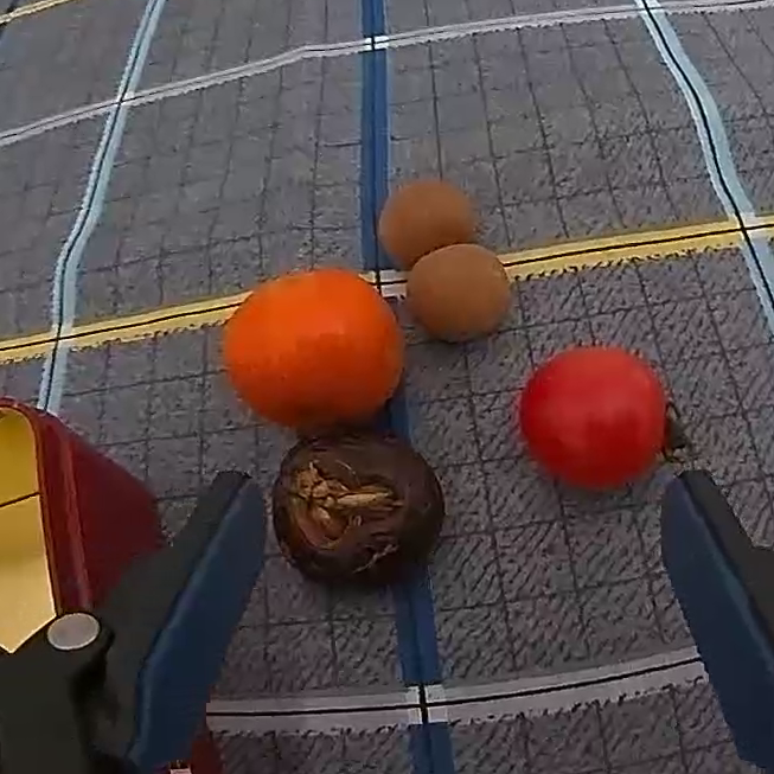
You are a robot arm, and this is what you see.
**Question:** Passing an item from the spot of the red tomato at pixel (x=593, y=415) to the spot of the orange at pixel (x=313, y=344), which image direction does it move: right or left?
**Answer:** Left.

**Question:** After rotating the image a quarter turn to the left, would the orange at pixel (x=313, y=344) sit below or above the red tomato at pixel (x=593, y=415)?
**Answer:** Below.

